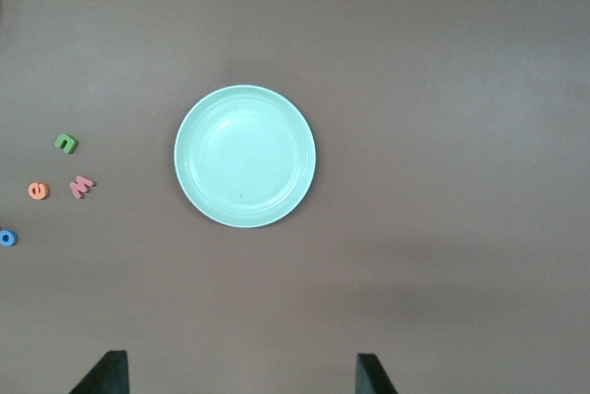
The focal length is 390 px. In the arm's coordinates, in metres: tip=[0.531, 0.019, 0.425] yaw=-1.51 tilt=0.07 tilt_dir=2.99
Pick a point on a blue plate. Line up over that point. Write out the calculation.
Blue plate: at (245, 149)
Spot straight below the gripper: (265, 210)
Offset right in the picture: about -0.029 m
Offset up in the picture: about 0.089 m
Picture right, in the arm's axes = (cos(yaw), sin(yaw)) = (cos(-1.51), sin(-1.51)) = (0.061, -0.998)
Picture up, in the arm's axes = (-sin(yaw), cos(yaw)) = (0.998, 0.061)
Move = offset right * picture right + offset up * picture up = -0.029 * (0.061, -0.998) + 0.089 * (0.998, 0.061) = (0.087, 0.034) m
New position = tip + move = (0.531, 0.019) + (0.087, 0.034) = (0.618, 0.053) m
Length of the move = sqrt(0.087^2 + 0.034^2) = 0.093 m
Lined up already (within 0.02 m)? 0.093 >= 0.02, so no
